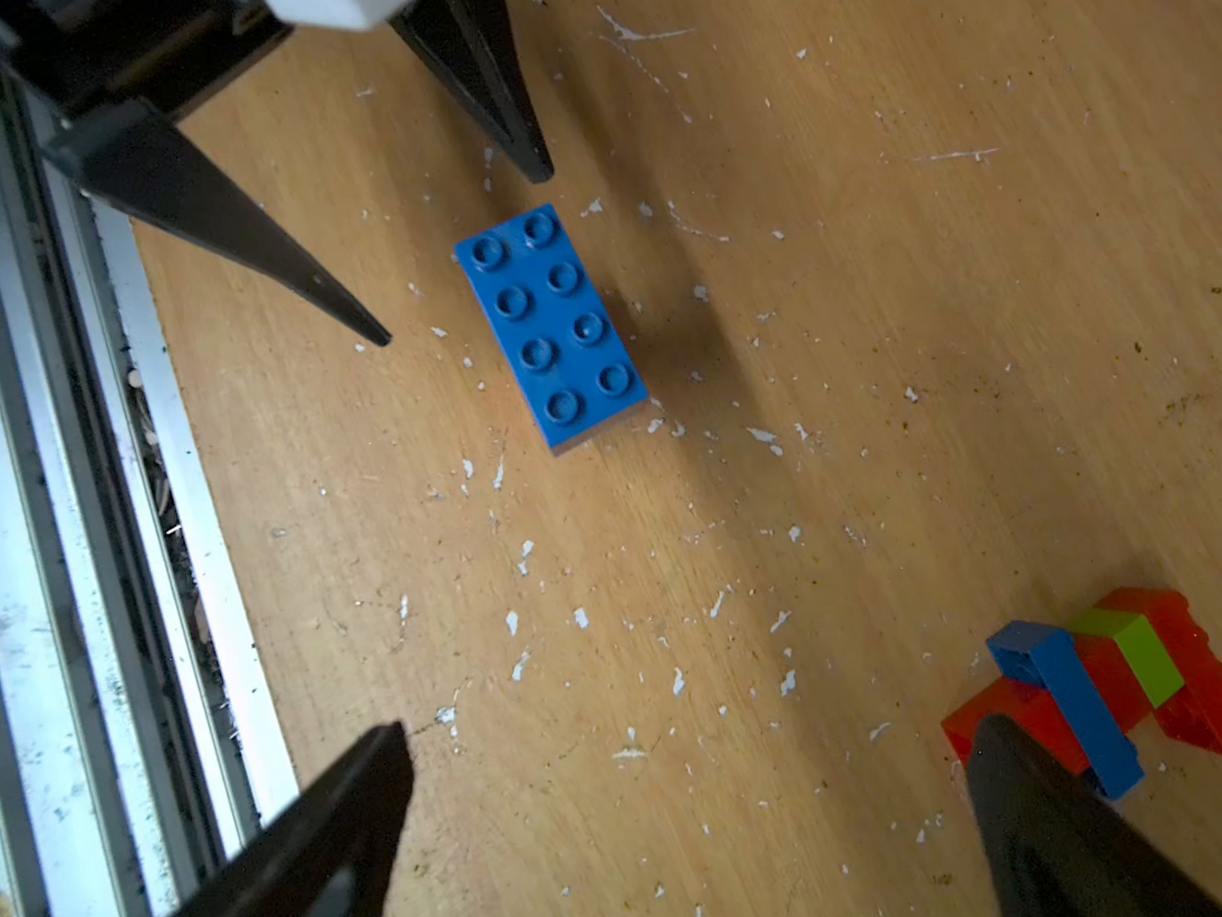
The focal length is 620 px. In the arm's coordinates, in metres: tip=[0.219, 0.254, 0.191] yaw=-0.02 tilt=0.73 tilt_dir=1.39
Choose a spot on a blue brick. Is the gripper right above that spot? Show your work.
Blue brick: pixel (544, 308)
Spot straight below the gripper: (615, 639)
Gap right in the image ≈ -0.030 m
Gap up in the image ≈ 0.094 m
Image right, in the arm's axes = (cos(yaw), sin(yaw)) = (cos(-0.02), sin(-0.02)) = (1.000, -0.020)
Image up, in the arm's axes = (-sin(yaw), cos(yaw)) = (0.020, 1.000)
Move = gap right * image right + gap up * image up = -0.030 * (1.000, -0.020) + 0.094 * (0.020, 1.000) = (-0.028, 0.095) m
Target = tip + move = (0.219, 0.254) + (-0.028, 0.095) = (0.191, 0.349) m
Length of the move = sqrt((-0.028)^2 + 0.095^2) = 0.099 m
Lined up (within 0.02 m)? 0.099 >= 0.02, so no
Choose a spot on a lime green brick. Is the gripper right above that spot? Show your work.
Lime green brick: pixel (1102, 623)
Spot straight below the gripper: (615, 639)
Gap right in the image ≈ 0.220 m
Gap up in the image ≈ 0.008 m
Image right, in the arm's axes = (cos(yaw), sin(yaw)) = (cos(-0.02), sin(-0.02)) = (1.000, -0.020)
Image up, in the arm's axes = (-sin(yaw), cos(yaw)) = (0.020, 1.000)
Move = gap right * image right + gap up * image up = 0.220 * (1.000, -0.020) + 0.008 * (0.020, 1.000) = (0.220, 0.004) m
Target = tip + move = (0.219, 0.254) + (0.220, 0.004) = (0.439, 0.258) m
Length of the move = sqrt(0.220^2 + 0.004^2) = 0.220 m
Lined up (within 0.02 m)? 0.220 >= 0.02, so no
